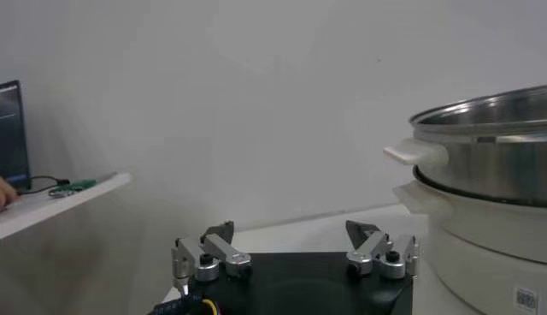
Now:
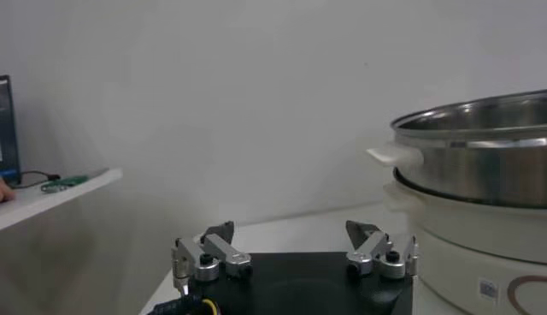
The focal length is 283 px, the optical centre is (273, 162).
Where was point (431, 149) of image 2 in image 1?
[456, 145]
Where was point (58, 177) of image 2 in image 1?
[67, 182]
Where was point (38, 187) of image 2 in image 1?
[46, 192]
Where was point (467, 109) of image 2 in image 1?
[492, 103]
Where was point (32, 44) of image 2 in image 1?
[40, 48]
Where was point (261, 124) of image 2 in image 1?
[270, 124]
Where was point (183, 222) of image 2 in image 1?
[192, 225]
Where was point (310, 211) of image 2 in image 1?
[322, 213]
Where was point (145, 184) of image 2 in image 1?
[154, 187]
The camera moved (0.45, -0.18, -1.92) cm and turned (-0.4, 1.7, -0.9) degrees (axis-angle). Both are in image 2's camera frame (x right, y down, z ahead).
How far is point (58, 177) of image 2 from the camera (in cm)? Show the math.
Match in image 1: (67, 182)
Lens distortion: small
With the camera's turn undone = (67, 182) rotated by (0.4, -1.7, 0.9) degrees = (54, 177)
Disparity in x = 54 - 58 = -4 px, too small to triangulate
Depth by eye: about 67.5 cm
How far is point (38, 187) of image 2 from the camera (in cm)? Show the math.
Match in image 1: (46, 192)
Lens distortion: small
With the camera's turn undone = (46, 192) rotated by (0.4, -1.7, 0.9) degrees = (32, 187)
Disparity in x = 32 - 38 = -6 px, too small to triangulate
Depth by eye: about 56.7 cm
